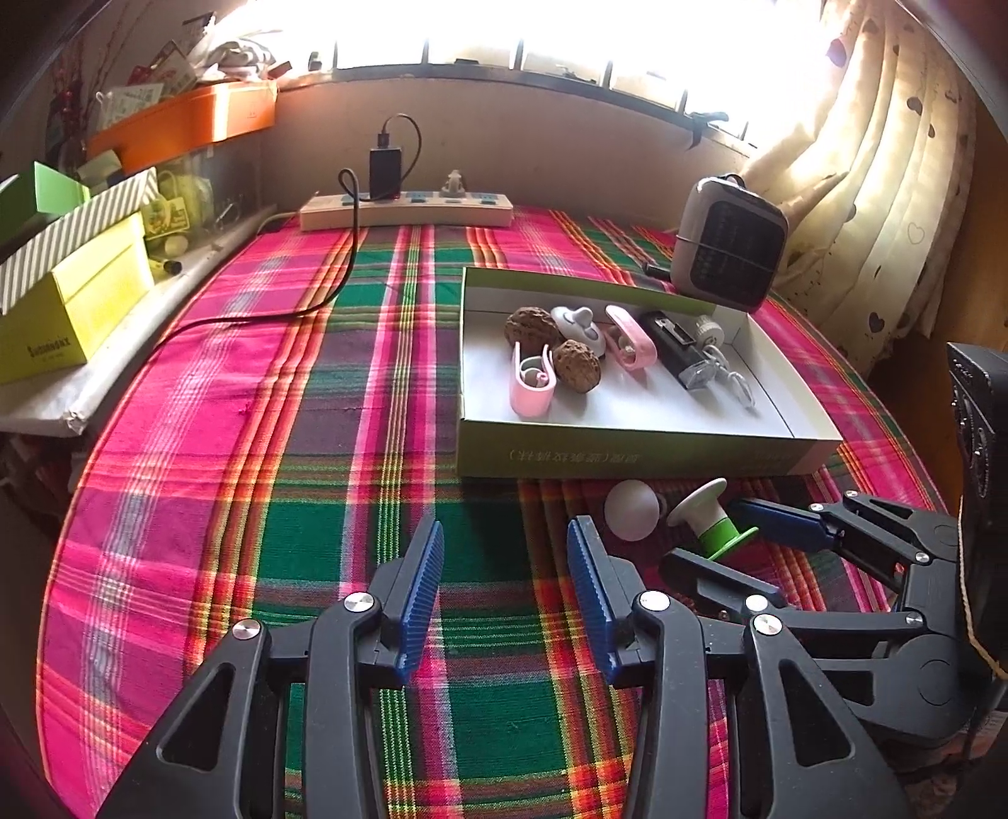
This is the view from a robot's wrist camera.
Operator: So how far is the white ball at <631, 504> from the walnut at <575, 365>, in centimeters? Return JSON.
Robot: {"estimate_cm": 8.4}
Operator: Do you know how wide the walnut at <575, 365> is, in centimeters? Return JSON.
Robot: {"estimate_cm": 3.0}
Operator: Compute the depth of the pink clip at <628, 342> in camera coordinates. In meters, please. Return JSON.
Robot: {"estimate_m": 0.243}
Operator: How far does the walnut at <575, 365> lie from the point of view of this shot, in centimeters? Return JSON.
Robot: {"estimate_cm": 20.2}
